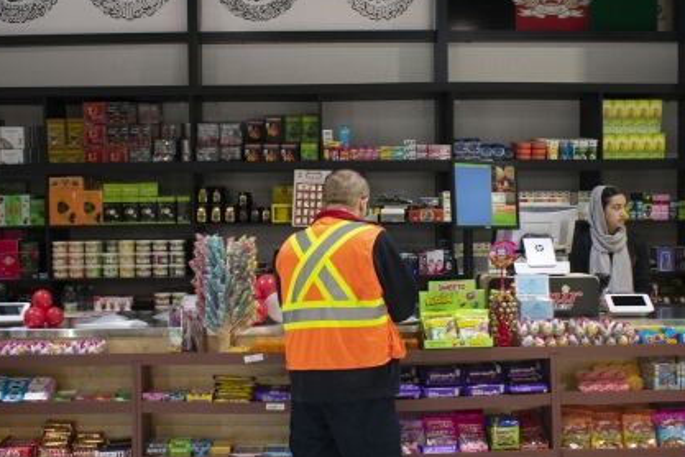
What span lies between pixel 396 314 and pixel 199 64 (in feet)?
14.0

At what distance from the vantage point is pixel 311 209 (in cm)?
686

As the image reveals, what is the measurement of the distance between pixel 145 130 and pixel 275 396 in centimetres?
362

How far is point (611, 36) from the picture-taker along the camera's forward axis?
749 centimetres

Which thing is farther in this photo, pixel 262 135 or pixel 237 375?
pixel 262 135

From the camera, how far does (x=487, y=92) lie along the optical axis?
713cm

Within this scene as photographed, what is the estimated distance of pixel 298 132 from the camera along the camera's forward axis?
711cm

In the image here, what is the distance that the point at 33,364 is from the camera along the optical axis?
13.5 ft

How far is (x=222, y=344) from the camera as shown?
13.5 feet

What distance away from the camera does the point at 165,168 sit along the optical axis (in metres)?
6.96

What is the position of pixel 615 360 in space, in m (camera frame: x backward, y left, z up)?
(-4.29, -1.30, -0.63)

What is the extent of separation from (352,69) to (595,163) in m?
2.08

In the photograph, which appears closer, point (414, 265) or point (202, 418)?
point (202, 418)

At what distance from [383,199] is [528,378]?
309cm

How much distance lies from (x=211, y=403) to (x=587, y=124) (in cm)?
445

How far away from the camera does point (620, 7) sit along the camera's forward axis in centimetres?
754

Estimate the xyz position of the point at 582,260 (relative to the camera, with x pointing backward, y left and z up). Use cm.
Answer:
(-562, -149, -20)

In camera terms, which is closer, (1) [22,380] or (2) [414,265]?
(1) [22,380]

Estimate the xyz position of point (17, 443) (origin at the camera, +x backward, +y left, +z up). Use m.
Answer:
(-4.10, 1.47, -0.97)

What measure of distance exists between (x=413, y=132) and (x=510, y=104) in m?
0.83

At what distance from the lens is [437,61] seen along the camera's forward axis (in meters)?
7.34
